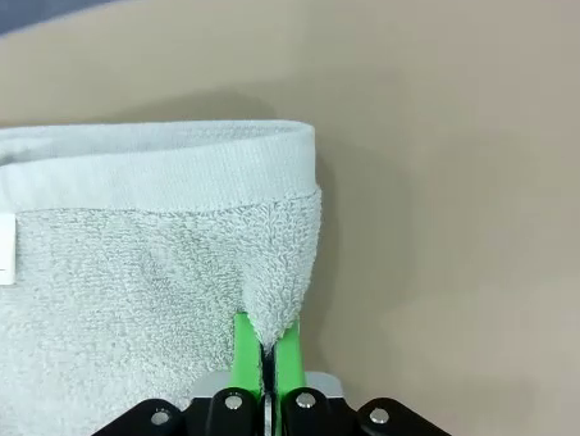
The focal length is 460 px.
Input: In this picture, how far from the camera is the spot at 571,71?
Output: 14.8 centimetres, roughly.
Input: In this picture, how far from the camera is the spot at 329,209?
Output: 16.2 centimetres, roughly.
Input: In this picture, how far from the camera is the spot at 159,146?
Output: 14.1 centimetres, roughly.
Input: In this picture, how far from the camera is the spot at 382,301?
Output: 16.7 centimetres, roughly.
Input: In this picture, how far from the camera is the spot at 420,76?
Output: 15.2 centimetres, roughly.
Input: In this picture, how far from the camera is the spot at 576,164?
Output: 15.4 centimetres, roughly.
